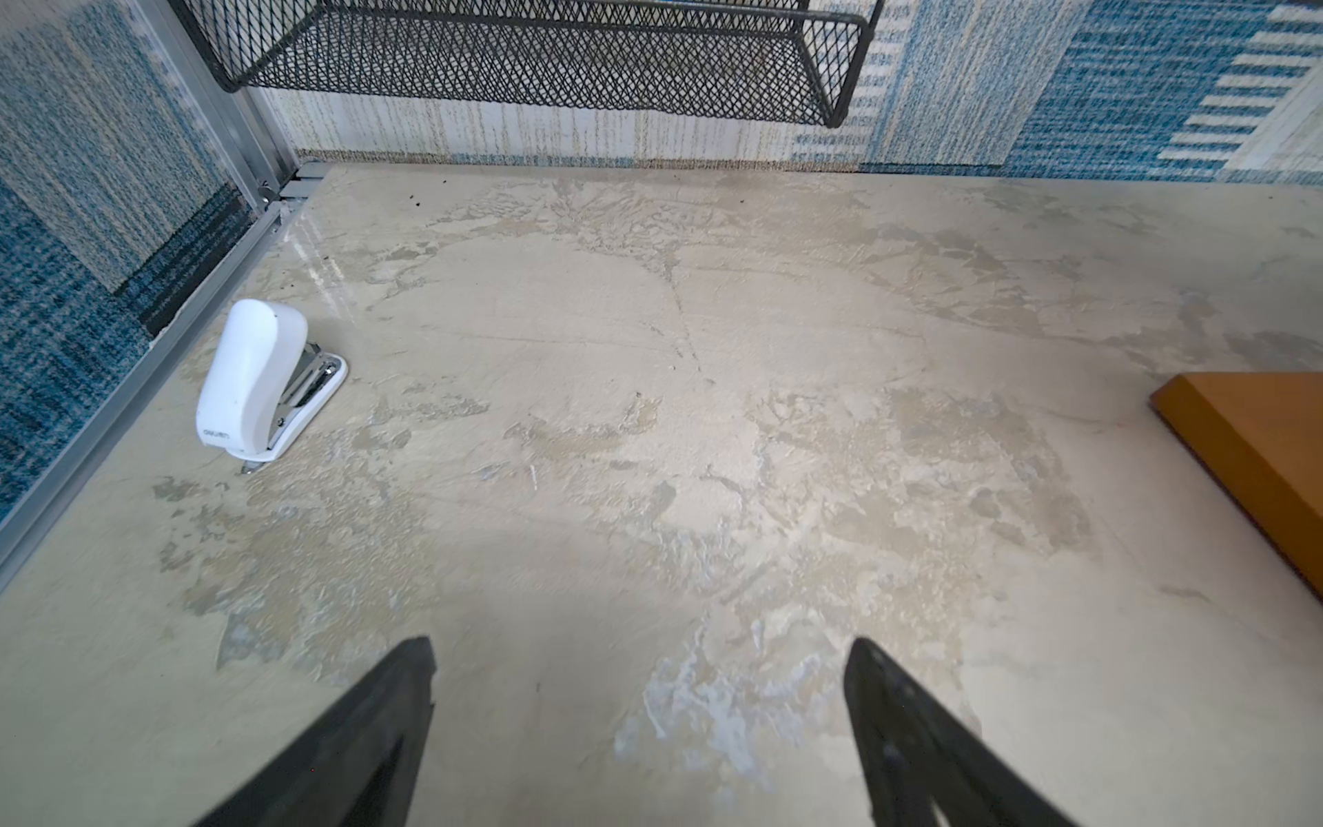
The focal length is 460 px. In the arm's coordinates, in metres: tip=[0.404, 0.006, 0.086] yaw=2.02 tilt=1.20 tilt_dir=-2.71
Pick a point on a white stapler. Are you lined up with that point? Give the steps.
White stapler: at (256, 378)
Where the gripper would land if lowered vertically: (632, 726)
Gap right in the image ~ -0.153 m
Gap up in the image ~ 0.105 m
Image right, in the arm's axes = (cos(yaw), sin(yaw)) = (cos(2.02), sin(2.02)) = (-0.434, 0.901)
Image up, in the arm's axes = (-sin(yaw), cos(yaw)) = (-0.901, -0.434)
Move = gap right * image right + gap up * image up = -0.153 * (-0.434, 0.901) + 0.105 * (-0.901, -0.434) = (-0.028, -0.183) m
Goal = tip + move = (0.404, 0.006) + (-0.028, -0.183) = (0.376, -0.177) m
Length of the move = sqrt((-0.028)**2 + (-0.183)**2) = 0.185 m
Lined up (within 0.02 m)? 0.185 >= 0.02, so no
